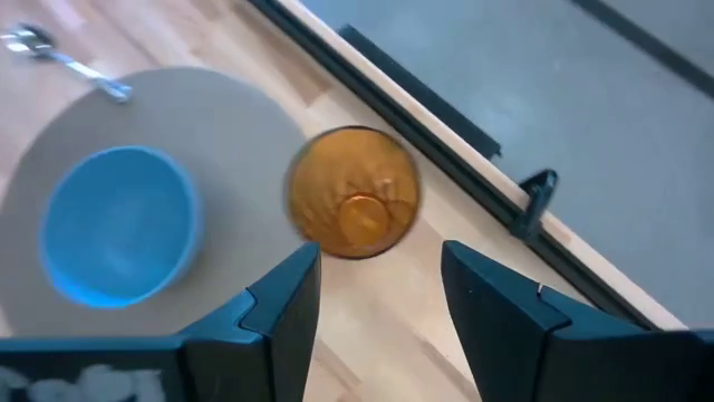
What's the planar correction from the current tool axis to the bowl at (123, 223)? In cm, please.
left 26.2 cm, then down 10.8 cm

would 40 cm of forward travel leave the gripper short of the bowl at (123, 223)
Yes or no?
no

